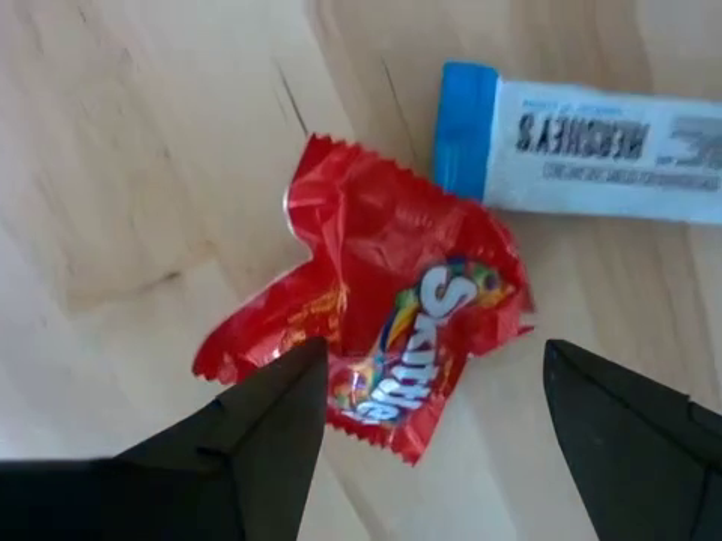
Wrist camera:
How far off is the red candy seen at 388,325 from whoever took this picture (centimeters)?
~10.8 centimeters

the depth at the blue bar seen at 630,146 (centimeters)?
~11.2 centimeters

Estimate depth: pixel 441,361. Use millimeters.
~116 millimeters

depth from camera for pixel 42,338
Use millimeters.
~135 millimeters

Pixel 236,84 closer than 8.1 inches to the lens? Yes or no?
yes

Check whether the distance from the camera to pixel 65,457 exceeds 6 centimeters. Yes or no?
yes

